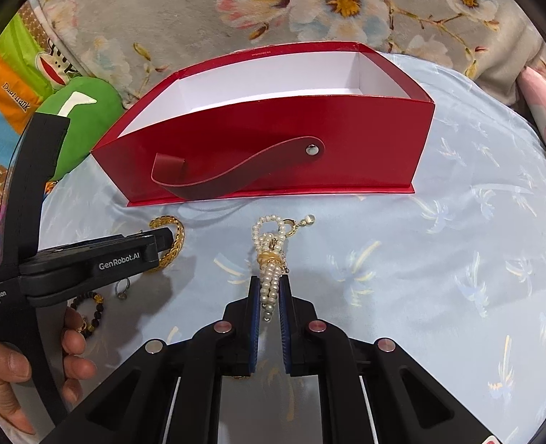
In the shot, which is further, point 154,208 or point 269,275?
point 154,208

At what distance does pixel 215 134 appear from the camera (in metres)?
0.160

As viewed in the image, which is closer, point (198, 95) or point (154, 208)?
point (154, 208)

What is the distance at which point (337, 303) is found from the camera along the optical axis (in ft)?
0.450

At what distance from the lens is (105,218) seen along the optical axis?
0.240m

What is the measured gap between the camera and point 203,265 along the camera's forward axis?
0.173m

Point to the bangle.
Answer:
(179,236)

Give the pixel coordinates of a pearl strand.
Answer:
(269, 239)

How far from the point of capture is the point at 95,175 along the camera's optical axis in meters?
0.331

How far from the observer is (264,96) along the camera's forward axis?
0.344 metres

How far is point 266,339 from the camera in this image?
0.131 m

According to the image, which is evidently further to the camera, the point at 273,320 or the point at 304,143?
the point at 304,143

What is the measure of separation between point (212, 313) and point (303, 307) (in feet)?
0.289

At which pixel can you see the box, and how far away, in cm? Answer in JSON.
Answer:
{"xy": [269, 130], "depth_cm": 15.5}

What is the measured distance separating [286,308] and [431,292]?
11.7cm

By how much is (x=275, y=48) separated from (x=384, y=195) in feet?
0.934

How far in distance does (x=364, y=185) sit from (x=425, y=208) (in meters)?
0.062

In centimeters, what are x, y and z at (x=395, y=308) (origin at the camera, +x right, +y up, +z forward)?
(8.3, -5.7, 12.6)

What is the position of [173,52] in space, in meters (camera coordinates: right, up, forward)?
(-0.237, 0.411, 0.382)

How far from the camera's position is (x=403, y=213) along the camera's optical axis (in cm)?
16.9
